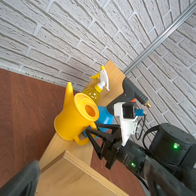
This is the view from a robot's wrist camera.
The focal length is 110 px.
Can you tell me the distance from the gripper's fingers to the blue pressure sprayer at (104, 114)?
11.6 inches.

Compared with the jaws, is the shelf rack at (73, 180) on the left or the right?
Left.

How much do the fingers need to go left or right to get in line with the yellow watering can at (75, 116)?
Left: 1.9 inches.

Before grasping, in my camera's picture, do I need to go up or down to point straight at the shelf rack at (73, 180)?
Down.

How far should I advance the hand so its fingertips are level with the yellow watering can at (75, 116)?
7.7 inches.

How far should the end effector advance along its axis to be level with the shelf rack at (73, 180)?
1.9 inches.

